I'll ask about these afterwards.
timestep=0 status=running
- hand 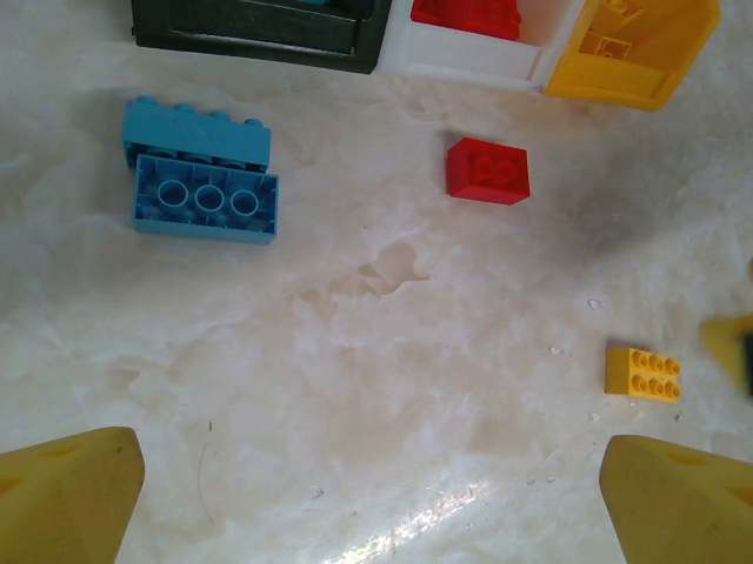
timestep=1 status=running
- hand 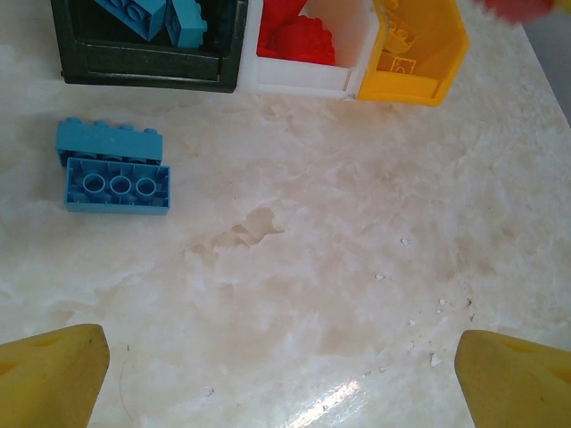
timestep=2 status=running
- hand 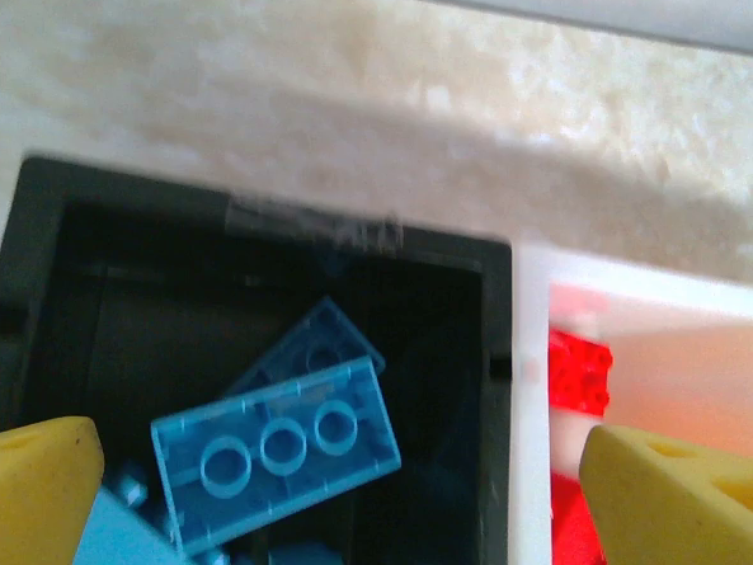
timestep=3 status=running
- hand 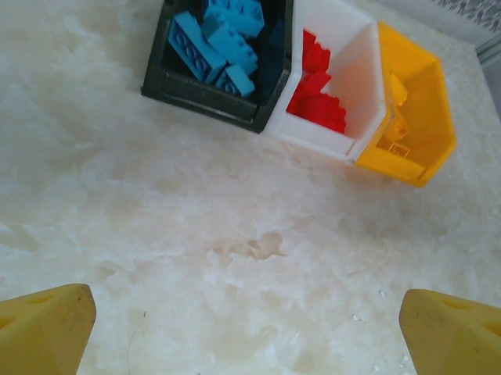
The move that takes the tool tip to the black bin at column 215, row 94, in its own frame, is 1.2 in to the left, 1.1 in up and 8.8 in forward.
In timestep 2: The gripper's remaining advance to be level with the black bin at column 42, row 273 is 0.7 in.
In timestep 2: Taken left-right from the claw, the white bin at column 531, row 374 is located 2.0 in to the right.
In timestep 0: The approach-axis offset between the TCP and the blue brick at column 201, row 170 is 5.8 in.
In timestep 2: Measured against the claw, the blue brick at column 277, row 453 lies left.
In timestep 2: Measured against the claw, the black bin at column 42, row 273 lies left.
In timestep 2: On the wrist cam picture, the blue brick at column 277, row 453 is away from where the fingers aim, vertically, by 1.4 in down.
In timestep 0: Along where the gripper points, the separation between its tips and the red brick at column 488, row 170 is 8.6 in.
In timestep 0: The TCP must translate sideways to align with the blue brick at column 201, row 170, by 3.1 in to the left.
